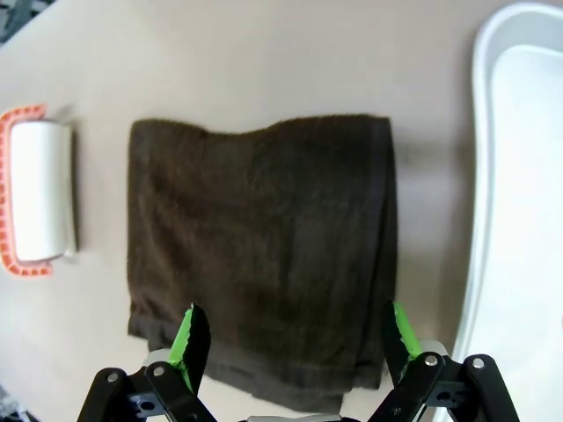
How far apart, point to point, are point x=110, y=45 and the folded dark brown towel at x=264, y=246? 20.4cm.
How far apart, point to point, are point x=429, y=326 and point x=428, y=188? 7.7cm.
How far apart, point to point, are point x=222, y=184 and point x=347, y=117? 7.9cm.
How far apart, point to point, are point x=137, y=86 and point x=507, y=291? 27.1cm.
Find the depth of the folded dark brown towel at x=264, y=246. 17.8cm.
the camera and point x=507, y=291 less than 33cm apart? Yep.
